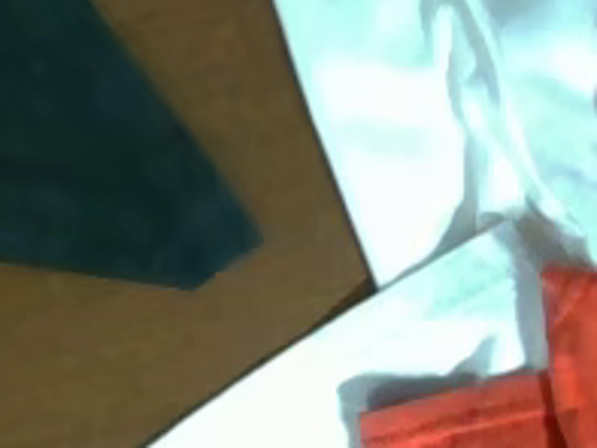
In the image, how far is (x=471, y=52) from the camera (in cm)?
34.8

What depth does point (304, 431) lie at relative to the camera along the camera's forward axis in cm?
34.3

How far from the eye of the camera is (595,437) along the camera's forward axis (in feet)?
1.087

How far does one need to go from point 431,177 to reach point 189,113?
8.8 centimetres

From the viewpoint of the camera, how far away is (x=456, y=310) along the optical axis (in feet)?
1.138

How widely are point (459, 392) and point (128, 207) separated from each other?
0.435 feet

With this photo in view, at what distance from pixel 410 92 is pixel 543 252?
0.073 m

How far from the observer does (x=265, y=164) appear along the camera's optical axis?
34.8 cm

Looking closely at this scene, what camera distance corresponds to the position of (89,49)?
0.347 meters

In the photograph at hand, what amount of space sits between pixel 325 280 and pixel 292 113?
0.196ft

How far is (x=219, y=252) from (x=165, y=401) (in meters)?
0.056

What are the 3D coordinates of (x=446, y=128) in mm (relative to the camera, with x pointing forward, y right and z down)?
(349, 51, -33)

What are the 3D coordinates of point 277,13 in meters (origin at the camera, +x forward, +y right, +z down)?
(0.350, -0.008, -0.073)

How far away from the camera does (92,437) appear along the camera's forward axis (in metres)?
0.340

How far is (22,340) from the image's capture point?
1.117 feet

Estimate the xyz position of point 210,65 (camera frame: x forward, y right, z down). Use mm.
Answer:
(349, -31, -55)

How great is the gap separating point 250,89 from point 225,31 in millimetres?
22

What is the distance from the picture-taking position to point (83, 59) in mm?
347
